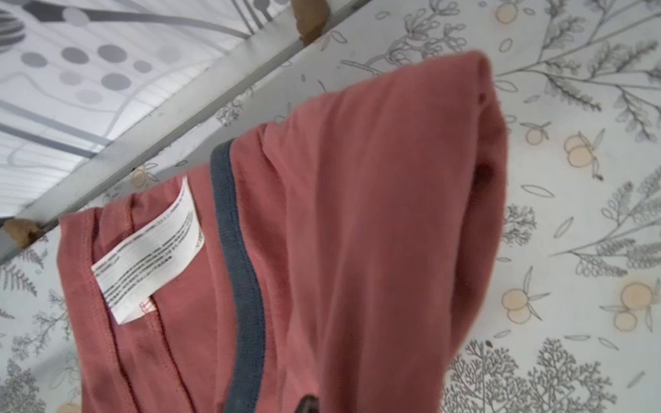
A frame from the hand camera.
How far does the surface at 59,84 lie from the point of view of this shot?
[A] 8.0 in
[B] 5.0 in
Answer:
A
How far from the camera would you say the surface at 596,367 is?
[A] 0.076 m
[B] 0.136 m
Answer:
B
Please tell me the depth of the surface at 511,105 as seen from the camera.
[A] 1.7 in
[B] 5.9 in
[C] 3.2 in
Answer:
B
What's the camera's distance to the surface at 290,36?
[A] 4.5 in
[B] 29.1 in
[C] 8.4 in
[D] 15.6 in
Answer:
C
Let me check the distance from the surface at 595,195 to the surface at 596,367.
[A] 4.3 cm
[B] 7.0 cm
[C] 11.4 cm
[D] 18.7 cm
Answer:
B
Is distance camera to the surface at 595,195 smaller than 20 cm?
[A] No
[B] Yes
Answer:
B
